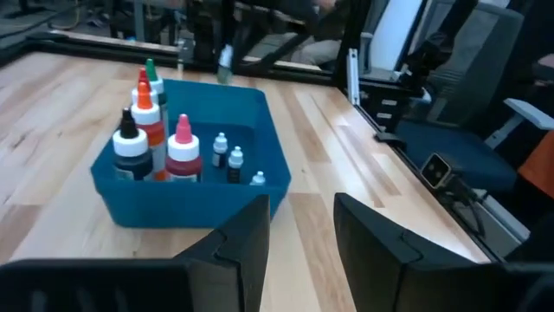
Query: Given the gripper's current pointing direction, how far ahead of the fingertips is the white cap seen at 130,147? (Unit: millimetres)
Result: 135
Query: Fingertips: closer than 310mm to the teal bin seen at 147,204? Answer yes or no.
Result: yes
Query: Would lining up on the white cap seen at 130,147 mean heading right? Answer yes or no.
Result: no
